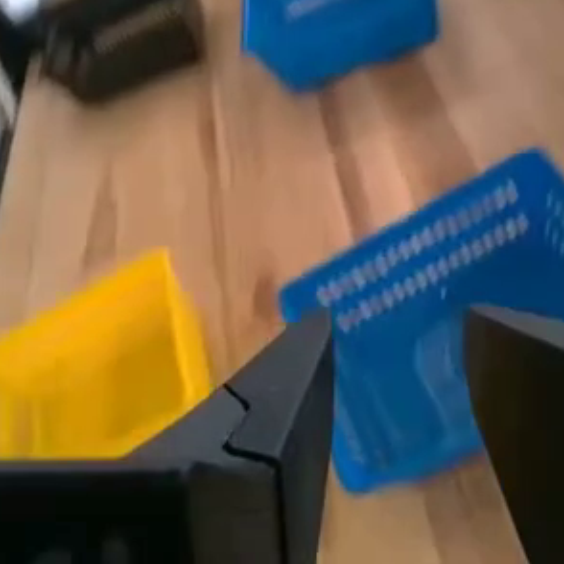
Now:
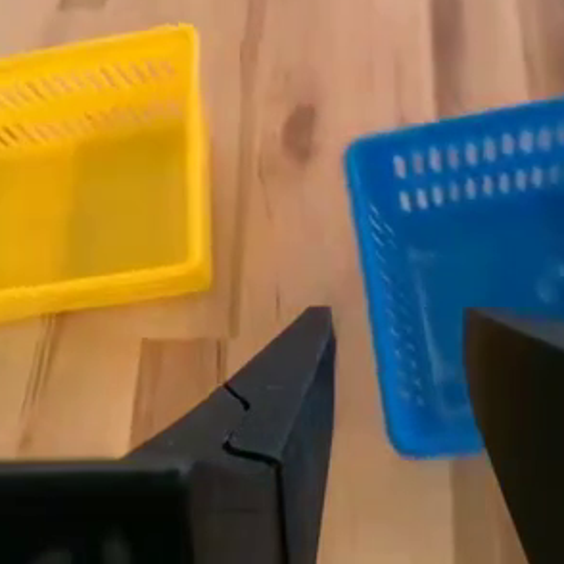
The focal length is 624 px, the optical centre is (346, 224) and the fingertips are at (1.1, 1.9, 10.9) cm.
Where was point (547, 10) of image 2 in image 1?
[419, 155]
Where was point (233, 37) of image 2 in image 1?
[204, 248]
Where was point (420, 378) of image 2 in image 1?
[370, 449]
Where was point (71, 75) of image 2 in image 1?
[93, 308]
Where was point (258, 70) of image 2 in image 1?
[227, 266]
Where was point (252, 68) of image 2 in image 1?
[222, 265]
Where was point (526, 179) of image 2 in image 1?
[424, 277]
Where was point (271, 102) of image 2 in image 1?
[241, 287]
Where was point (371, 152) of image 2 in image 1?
[307, 284]
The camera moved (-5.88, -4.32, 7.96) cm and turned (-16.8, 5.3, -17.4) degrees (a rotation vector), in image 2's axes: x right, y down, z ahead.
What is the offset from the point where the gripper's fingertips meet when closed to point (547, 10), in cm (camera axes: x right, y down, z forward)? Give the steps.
Match in image 1: (419, 155)
Lens distortion: small
Corrected for the turn = (419, 155) rotated by (16.8, -5.3, 17.4) degrees = (412, -19)
Parallax in x = 412 - 547 = -135 px
Pixels from centre = 412 - 346 = 66 px
Depth = (focal length × move right - pixels from centre × move ahead) / parallax = (624 × (-5.88) - 66 × 7.96) / (-135) = (-3669.12 - 525.36) / (-135) = -4194.48 / (-135) = 31.1 cm
Right of the camera = (x - centre x) × depth / focal length = (547 - 346) × 31.1 / 624 = 10.0 cm
Down from the camera = (y - centre y) × depth / focal length = (10 - 224) × 31.1 / 624 = -10.7 cm
Offset = (right, down, depth) - fingertips = (10.0, -10.7, 31.1) - (1.1, 1.9, 10.9) = (8.9, -12.6, 20.2) cm
Would the fingertips close on that exact spot? no
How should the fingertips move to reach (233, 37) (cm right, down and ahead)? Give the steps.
Match in image 1: (204, 248)
Lens distortion: small
Corrected for the turn = (204, 248) rotated by (16.8, -5.3, 17.4) degrees = (163, 6)
Parallax in x = 163 - 233 = -70 px
Pixels from centre = 163 - 346 = -183 px
Depth = (focal length × move right - pixels from centre × move ahead) / parallax = (624 × (-5.88) - (-183) × 7.96) / (-70) = (-3669.12 - (-1456.68)) / (-70) = -2212.44 / (-70) = 31.6 cm
Right of the camera = (x - centre x) × depth / focal length = (233 - 346) × 31.6 / 624 = -5.7 cm
Down from the camera = (y - centre y) × depth / focal length = (37 - 224) × 31.6 / 624 = -9.5 cm
Offset = (right, down, depth) - fingertips = (-5.7, -9.5, 31.6) - (1.1, 1.9, 10.9) = (-6.8, -11.4, 20.7) cm
Would the fingertips close on that exact spot? no
